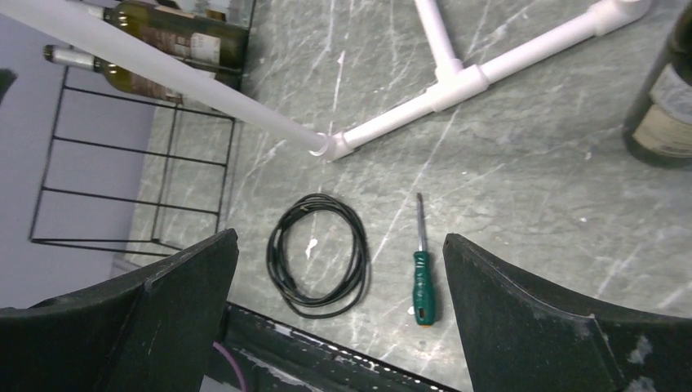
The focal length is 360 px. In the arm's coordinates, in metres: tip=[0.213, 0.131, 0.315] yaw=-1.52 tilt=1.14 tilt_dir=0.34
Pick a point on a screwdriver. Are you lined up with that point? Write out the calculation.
Screwdriver: pixel (423, 290)
Where the gripper would land if it went straight down: (490, 252)
Gap right in the image ≈ -0.072 m
Gap up in the image ≈ -0.043 m
Image right, in the arm's axes = (cos(yaw), sin(yaw)) = (cos(-1.52), sin(-1.52)) = (0.051, -0.999)
Image up, in the arm's axes = (-sin(yaw), cos(yaw)) = (0.999, 0.051)
Move = gap right · image right + gap up · image up = -0.072 · (0.051, -0.999) + (-0.043) · (0.999, 0.051) = (-0.047, 0.070) m
Goal = tip + move = (0.213, 0.131) + (-0.047, 0.070) = (0.166, 0.201) m
Length of the move = √((-0.047)² + 0.070²) = 0.084 m
Lined up (within 0.02 m)? 0.084 ≥ 0.02, so no
